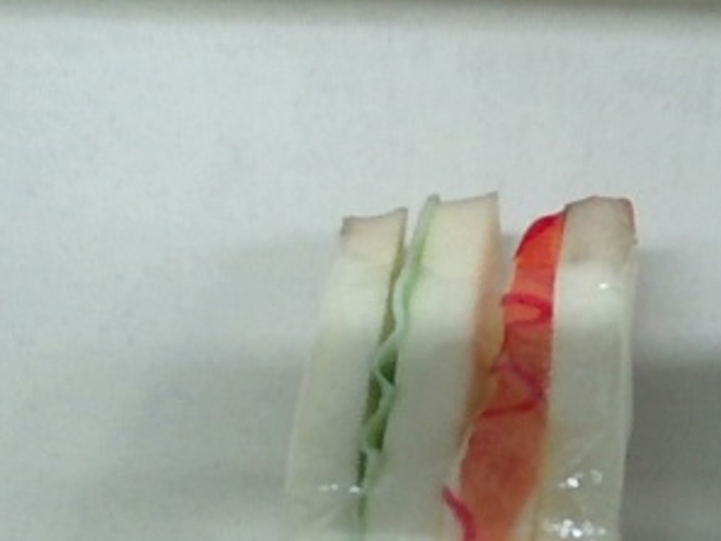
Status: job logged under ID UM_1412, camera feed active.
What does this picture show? A layered sandwich with white bread and green and red fillings, partly covered in clear plastic, sits against a plain pale surface.
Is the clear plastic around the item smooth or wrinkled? The clear plastic is wrinkled.
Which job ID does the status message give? UM_1412
Estimate depth: the point @ (20, 285). In cm, please. Round it. Format: JSON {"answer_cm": 21}
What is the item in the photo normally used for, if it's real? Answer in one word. Eating
